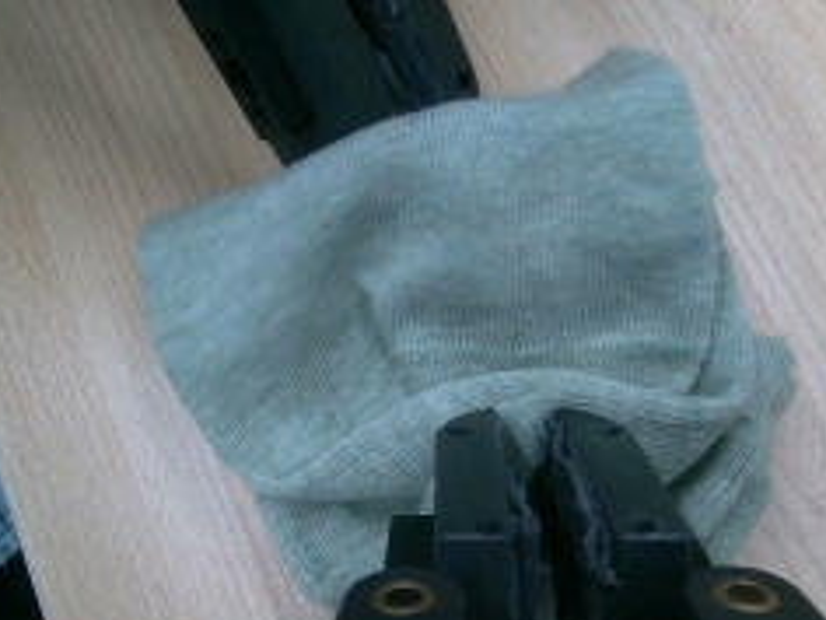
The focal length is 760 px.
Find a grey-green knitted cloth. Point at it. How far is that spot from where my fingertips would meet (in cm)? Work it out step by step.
Where the fingertips would meet: at (520, 464), depth ≈ 11.2 cm
Grey-green knitted cloth: at (474, 278), depth ≈ 9.1 cm
Forward = object depth - fingertip depth = 9.1 - 11.2 = -2.1 cm
Right of the fingertips ≈ -0.7 cm
Down from the fingertips ≈ -2.3 cm
Straight-line distance = √(forward² + right² + down²) = √((-2.1)² + (-0.7)² + (-2.3)²) = 3.2 cm
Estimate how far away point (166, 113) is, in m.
0.148
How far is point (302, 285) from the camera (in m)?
0.089
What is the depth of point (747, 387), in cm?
9.4
